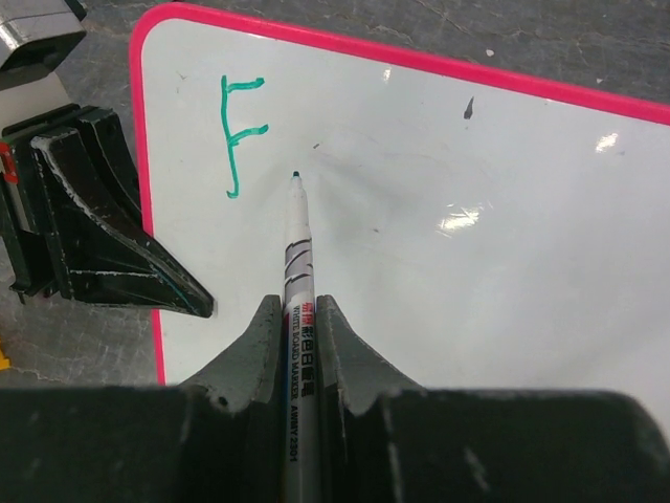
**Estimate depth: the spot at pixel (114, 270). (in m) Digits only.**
0.242

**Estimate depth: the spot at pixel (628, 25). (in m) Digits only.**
0.427

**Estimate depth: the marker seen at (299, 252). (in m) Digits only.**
0.142

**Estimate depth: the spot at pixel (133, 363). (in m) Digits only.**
0.373

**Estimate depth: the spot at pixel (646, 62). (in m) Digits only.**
0.419

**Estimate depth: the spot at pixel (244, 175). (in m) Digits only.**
0.202

